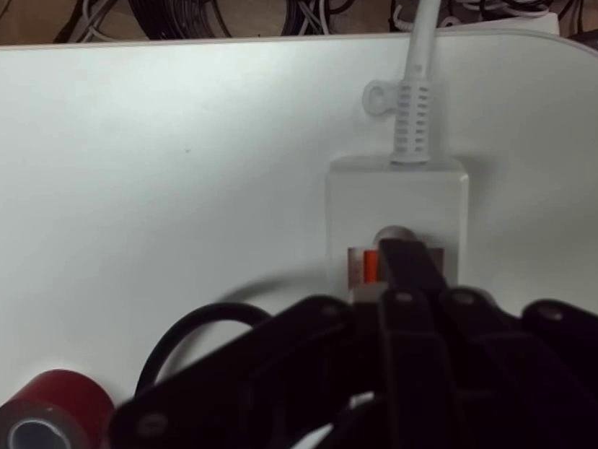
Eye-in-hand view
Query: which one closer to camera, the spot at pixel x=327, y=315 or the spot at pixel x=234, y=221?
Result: The spot at pixel x=327, y=315 is closer.
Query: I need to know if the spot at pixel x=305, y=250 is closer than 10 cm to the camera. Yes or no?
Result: no
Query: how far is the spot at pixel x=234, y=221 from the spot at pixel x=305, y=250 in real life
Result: That's roughly 3.3 cm.
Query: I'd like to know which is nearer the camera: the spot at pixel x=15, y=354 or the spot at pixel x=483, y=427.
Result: Going with the spot at pixel x=483, y=427.
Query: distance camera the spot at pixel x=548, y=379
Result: Depth: 9.1 cm.
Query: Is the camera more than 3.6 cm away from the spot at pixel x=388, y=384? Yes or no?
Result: yes
